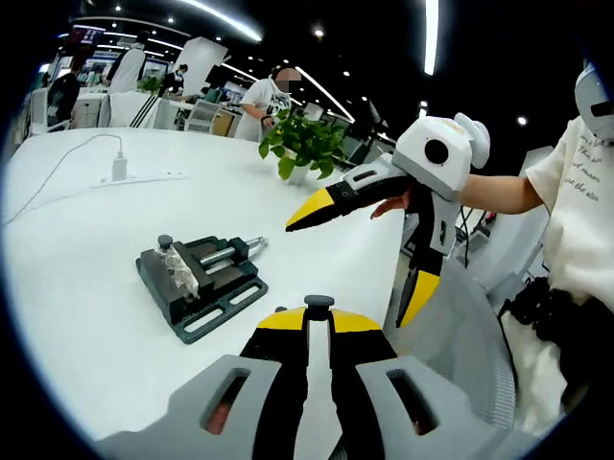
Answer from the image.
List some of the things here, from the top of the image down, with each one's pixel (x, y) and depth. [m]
- white office chair: [202, 117]; 2.470 m
- green potted plant: [301, 145]; 0.722 m

